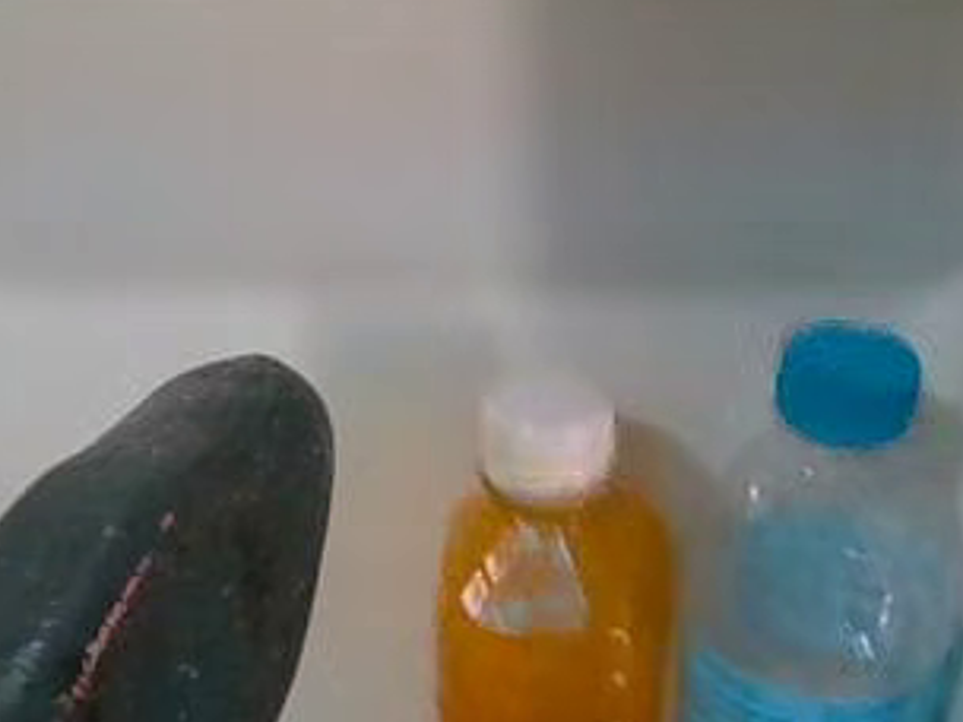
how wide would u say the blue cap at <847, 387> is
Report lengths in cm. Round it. 3 cm
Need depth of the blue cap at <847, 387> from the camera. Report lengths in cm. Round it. 26 cm
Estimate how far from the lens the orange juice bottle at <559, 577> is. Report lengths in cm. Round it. 29 cm
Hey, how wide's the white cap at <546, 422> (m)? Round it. 0.03 m
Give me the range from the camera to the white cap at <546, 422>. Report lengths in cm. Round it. 28 cm
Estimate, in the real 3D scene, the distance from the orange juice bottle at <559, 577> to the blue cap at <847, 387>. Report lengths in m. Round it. 0.08 m
